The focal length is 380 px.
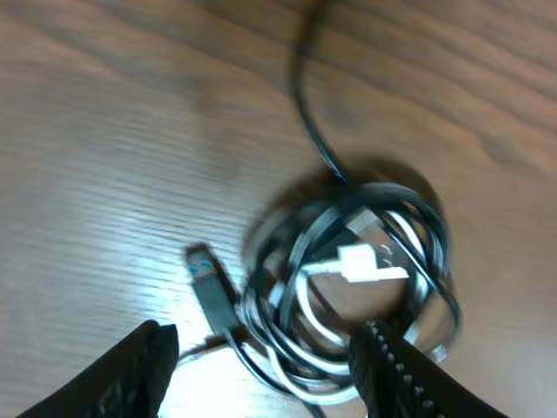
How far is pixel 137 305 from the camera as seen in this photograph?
0.181m

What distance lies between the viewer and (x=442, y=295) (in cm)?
19.1

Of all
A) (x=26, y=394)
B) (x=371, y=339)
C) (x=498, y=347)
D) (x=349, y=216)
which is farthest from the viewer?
(x=498, y=347)

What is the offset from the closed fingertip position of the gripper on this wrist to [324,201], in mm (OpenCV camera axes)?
(24, -37, 74)

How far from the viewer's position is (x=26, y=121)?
0.150 m

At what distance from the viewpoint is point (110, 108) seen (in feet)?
0.505

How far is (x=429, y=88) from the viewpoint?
0.171 m

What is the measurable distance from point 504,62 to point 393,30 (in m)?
0.055

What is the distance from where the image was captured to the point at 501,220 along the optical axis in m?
0.196

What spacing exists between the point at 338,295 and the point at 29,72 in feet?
0.559

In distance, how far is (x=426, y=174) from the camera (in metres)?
0.183

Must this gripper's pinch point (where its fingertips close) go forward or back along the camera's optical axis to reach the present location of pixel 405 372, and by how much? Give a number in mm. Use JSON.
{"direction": "back", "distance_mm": 24}

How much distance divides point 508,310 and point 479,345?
0.084 feet

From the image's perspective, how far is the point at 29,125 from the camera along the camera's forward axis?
0.496ft

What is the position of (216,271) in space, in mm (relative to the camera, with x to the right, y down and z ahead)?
(-30, 30, 181)

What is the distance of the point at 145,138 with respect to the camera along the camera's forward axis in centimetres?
15.9

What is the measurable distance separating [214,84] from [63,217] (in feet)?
0.292

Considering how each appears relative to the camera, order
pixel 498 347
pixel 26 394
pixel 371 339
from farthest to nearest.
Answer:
pixel 498 347
pixel 26 394
pixel 371 339

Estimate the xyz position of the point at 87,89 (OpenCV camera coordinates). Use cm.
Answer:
(-7.8, -4.9, 15.1)

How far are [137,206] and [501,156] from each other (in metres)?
0.174

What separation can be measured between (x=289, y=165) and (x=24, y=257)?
0.418 ft

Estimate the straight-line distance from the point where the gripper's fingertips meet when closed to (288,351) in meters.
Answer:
0.090

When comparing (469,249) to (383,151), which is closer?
(383,151)

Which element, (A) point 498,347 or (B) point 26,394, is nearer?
(B) point 26,394

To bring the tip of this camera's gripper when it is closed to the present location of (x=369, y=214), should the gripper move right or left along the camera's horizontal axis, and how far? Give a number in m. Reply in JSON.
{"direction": "right", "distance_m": 0.043}

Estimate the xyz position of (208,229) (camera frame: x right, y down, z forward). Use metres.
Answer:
(-0.033, 0.009, 0.175)

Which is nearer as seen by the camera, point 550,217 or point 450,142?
point 450,142
